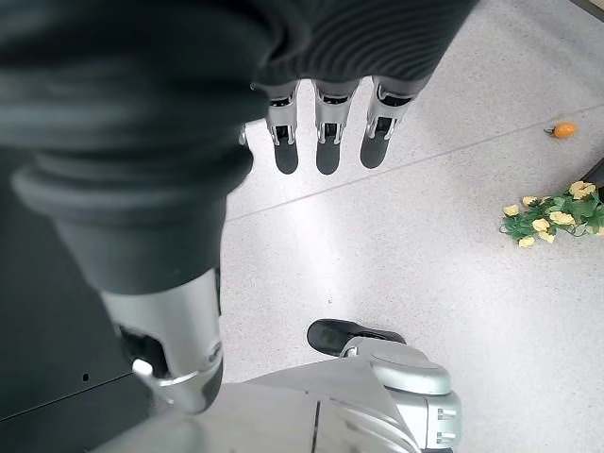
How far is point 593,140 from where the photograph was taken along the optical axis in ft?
1.729

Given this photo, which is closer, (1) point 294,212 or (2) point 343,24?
(2) point 343,24

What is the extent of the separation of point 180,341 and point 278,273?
541 mm

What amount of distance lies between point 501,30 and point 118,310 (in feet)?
2.710

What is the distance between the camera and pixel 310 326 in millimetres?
576

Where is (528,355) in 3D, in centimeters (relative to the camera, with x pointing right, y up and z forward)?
(40.3, -19.3, 49.8)

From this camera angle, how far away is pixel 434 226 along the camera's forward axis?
561 mm

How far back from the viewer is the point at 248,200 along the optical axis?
0.653 metres

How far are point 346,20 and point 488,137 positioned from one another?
641mm

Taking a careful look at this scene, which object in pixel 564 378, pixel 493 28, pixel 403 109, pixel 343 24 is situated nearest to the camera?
pixel 343 24

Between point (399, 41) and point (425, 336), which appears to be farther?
point (425, 336)

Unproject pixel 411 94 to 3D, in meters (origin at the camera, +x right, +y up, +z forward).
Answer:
(0.052, 0.061, 0.126)

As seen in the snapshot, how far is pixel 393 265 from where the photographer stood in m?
0.566

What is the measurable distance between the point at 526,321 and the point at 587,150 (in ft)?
1.072

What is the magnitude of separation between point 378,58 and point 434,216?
1.792ft

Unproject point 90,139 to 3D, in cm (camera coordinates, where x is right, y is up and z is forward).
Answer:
(-2.9, 1.5, 4.5)

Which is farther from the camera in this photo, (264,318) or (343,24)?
(264,318)

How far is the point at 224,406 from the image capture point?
125mm

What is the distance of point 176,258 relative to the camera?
6.1 centimetres

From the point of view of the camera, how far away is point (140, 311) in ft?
0.217

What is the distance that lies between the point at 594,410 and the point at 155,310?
0.708 metres

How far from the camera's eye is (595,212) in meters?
0.404

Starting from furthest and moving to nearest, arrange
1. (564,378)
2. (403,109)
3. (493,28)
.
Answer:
(493,28), (564,378), (403,109)
